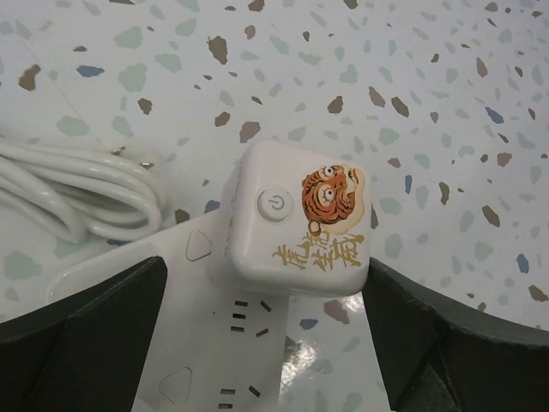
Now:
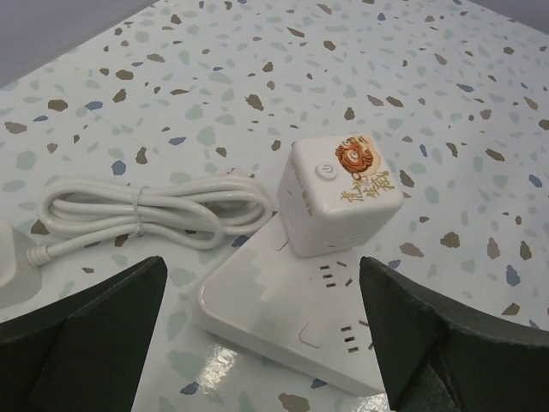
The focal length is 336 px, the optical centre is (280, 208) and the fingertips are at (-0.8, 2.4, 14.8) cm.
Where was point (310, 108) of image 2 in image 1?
[289, 81]
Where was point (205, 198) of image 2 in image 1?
[61, 179]
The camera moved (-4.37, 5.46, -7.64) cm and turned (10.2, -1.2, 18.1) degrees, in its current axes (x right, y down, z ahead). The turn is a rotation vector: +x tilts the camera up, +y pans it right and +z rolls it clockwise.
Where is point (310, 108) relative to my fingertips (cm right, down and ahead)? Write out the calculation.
Match in image 1: (289, 81)
Lens distortion: small
With the camera's turn undone = (289, 81) rotated by (-10.2, 1.2, -18.1) degrees = (266, 147)
Parallax in x = 266 - 310 = -44 px
Pixels from centre = 266 - 280 = -14 px
Depth = (focal length × move right - pixels from centre × move ahead) / parallax = (336 × (-4.37) - (-14) × (-7.64)) / (-44) = (-1468.32 - 106.96) / (-44) = -1575.28 / (-44) = 35.8 cm
Right of the camera = (x - centre x) × depth / focal length = (310 - 280) × 35.8 / 336 = 3.2 cm
Down from the camera = (y - centre y) × depth / focal length = (108 - 208) × 35.8 / 336 = -10.7 cm
Offset = (right, down, depth) - fingertips = (3.2, -10.7, 35.8) - (-0.8, 2.4, 14.8) = (4.0, -13.1, 21.0) cm
Between the fingers? no
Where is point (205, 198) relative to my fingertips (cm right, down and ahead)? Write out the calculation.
Match in image 1: (61, 179)
Lens distortion: small
With the camera's turn undone = (61, 179) rotated by (-10.2, 1.2, -18.1) degrees = (78, 307)
Parallax in x = 78 - 205 = -127 px
Pixels from centre = 78 - 280 = -202 px
Depth = (focal length × move right - pixels from centre × move ahead) / parallax = (336 × (-4.37) - (-202) × (-7.64)) / (-127) = (-1468.32 - 1543.28) / (-127) = -3011.6 / (-127) = 23.7 cm
Right of the camera = (x - centre x) × depth / focal length = (205 - 280) × 23.7 / 336 = -5.3 cm
Down from the camera = (y - centre y) × depth / focal length = (198 - 208) × 23.7 / 336 = -0.7 cm
Offset = (right, down, depth) - fingertips = (-5.3, -0.7, 23.7) - (-0.8, 2.4, 14.8) = (-4.5, -3.1, 8.9) cm
Between the fingers? no
